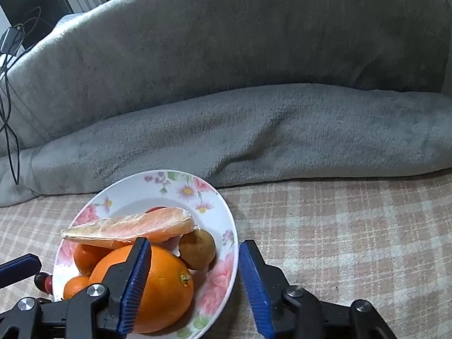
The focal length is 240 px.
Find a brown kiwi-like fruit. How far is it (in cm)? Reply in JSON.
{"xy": [197, 248], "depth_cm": 15.9}
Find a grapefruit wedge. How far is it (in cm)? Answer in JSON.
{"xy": [133, 228], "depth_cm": 16.4}
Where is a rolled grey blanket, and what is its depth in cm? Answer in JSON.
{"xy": [269, 133], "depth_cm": 20.0}
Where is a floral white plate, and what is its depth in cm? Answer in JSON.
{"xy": [216, 310], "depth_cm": 13.6}
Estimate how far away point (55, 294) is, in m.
0.178
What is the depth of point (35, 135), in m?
0.322
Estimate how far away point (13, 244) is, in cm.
29.9
